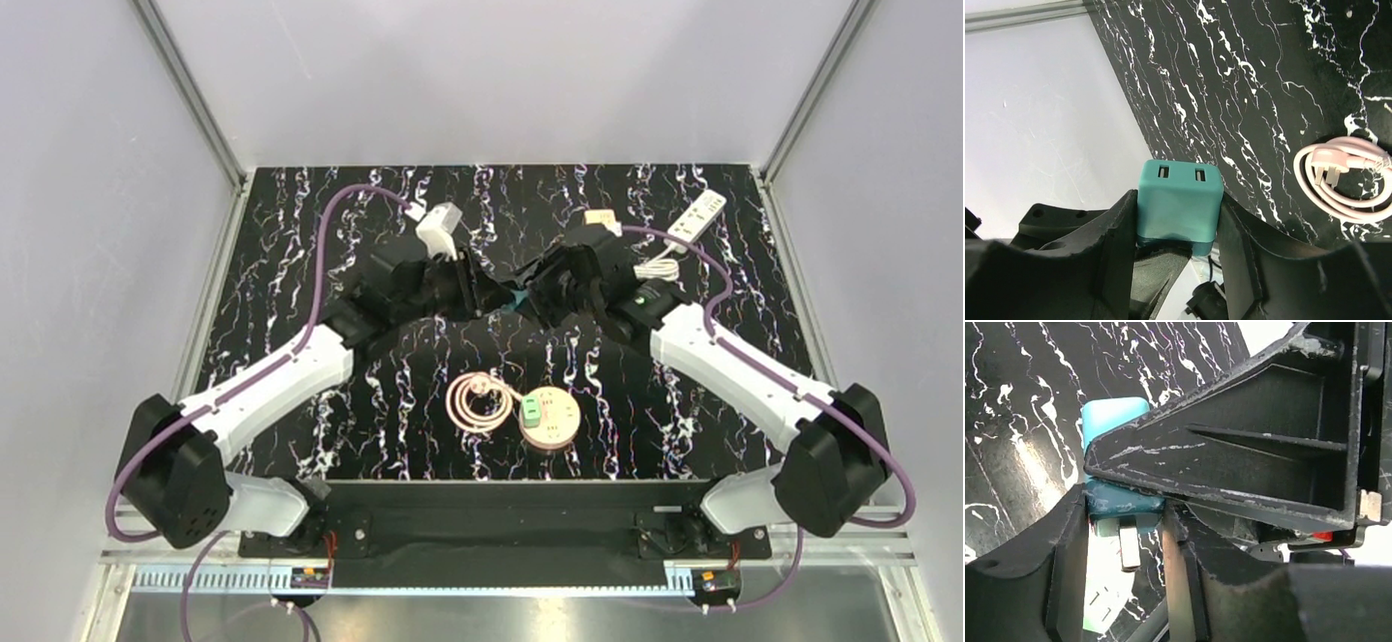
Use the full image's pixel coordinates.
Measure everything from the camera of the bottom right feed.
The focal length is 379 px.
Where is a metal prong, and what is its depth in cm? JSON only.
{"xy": [1129, 544], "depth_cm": 12.7}
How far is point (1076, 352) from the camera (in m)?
0.415
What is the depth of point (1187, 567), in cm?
9.1
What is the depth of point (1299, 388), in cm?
13.2
